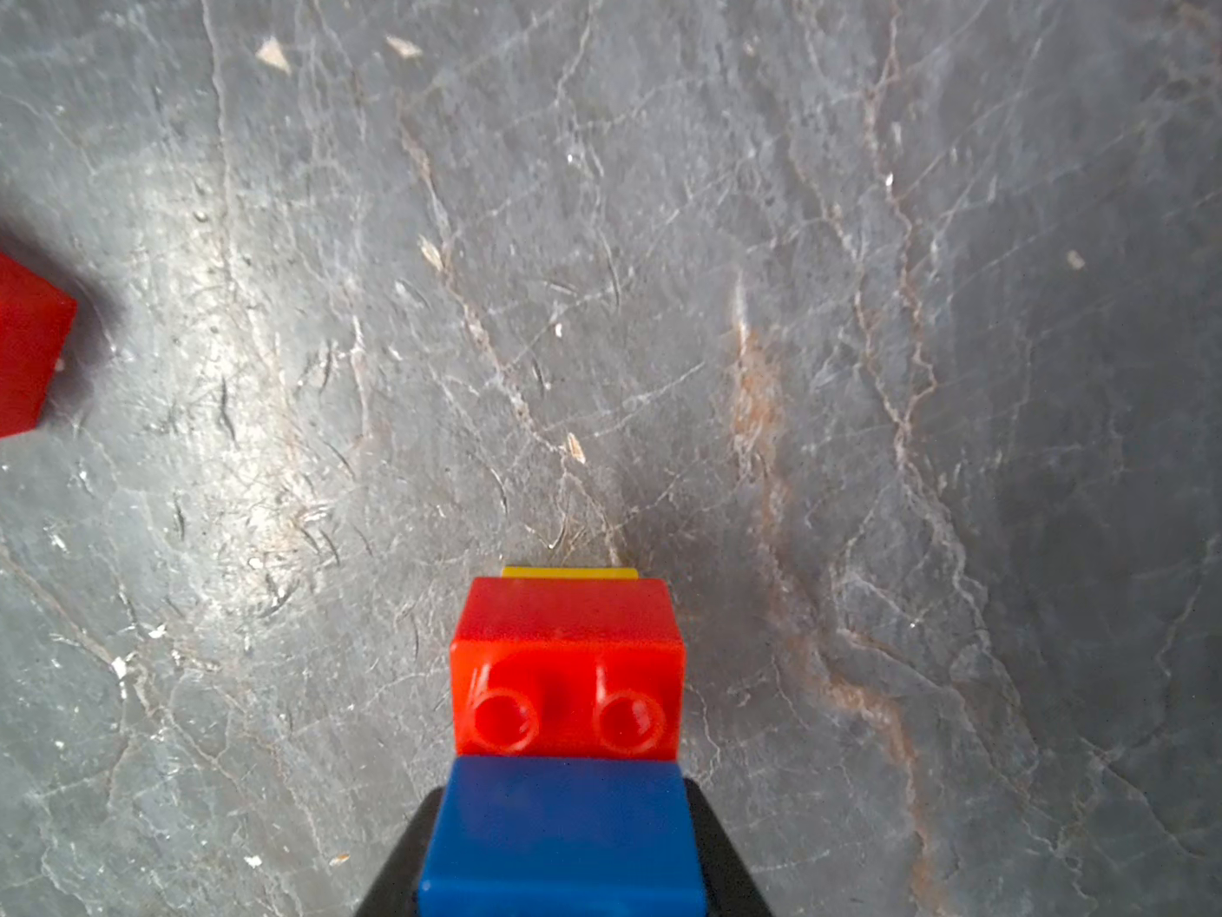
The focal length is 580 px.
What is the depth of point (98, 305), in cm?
12.1
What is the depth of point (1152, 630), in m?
0.137
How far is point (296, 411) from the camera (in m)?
0.127
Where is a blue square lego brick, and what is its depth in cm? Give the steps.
Location: (562, 852)
Opposite edges: (419, 899), (706, 899)
Apparent size = 706 - 419 = 287 px
Real size: about 3.3 cm
Depth = focal length * real size / apparent size = 580 * 3.3 / 287 = 6.7 cm
